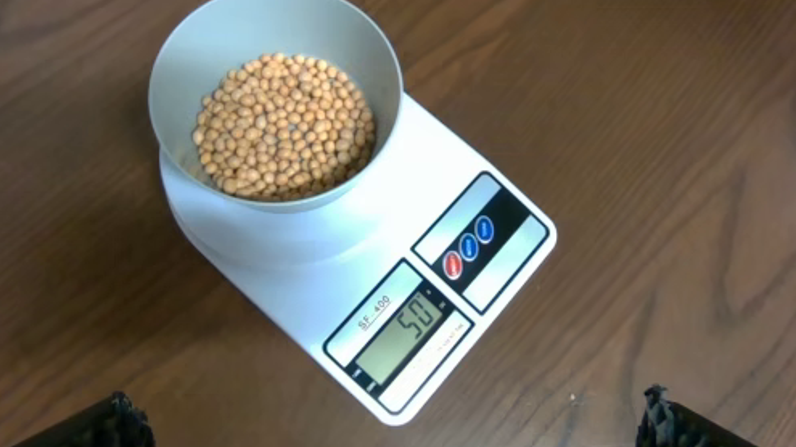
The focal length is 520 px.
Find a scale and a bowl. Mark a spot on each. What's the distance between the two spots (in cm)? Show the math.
Scale: pixel (385, 269), depth ≈ 29.1 cm
Bowl: pixel (288, 20), depth ≈ 28.1 cm
Gap in the image plane ≈ 14.4 cm
Depth gap = 29.1 − 28.1 = 1.0 cm
Total distance = √(gap in the image plane² + depth gap²) = √(14.4² + 1.0²) = 14.4 cm
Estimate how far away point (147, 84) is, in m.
0.336
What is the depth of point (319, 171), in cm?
27.2
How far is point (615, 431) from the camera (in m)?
0.297
